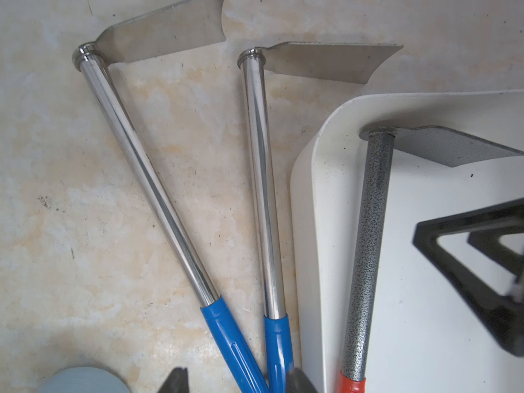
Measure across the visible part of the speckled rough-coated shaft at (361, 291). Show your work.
True span ≈ 22.0 cm
Edge pixels: (351, 379), (382, 132)
Span in pixels = √((382 - 351)² + (379 - 132)²) = 249 px
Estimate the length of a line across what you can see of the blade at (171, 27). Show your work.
True span ≈ 11.1 cm
Edge pixels: (95, 46), (221, 16)
Span in pixels = √((221 - 95)² + (46 - 16)²) = 130 px
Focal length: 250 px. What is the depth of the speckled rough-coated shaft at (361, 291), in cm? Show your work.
Distance from the camera = focal length × true span / span in pixels = 250 × 22.0 / 249 = 22.1 cm
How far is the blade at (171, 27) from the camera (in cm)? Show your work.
Distance from the camera = focal length × true span / span in pixels = 250 × 11.1 / 130 = 21.3 cm
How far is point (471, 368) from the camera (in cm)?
28.6
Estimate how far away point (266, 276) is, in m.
0.244
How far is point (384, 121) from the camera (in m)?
0.221
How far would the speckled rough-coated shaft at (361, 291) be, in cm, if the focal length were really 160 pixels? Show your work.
Distance from the camera = focal length × true span / span in pixels = 160 × 22.0 / 249 = 14.1 cm
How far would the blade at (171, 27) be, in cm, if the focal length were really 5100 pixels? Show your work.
Distance from the camera = focal length × true span / span in pixels = 5100 × 11.1 / 130 = 435.5 cm
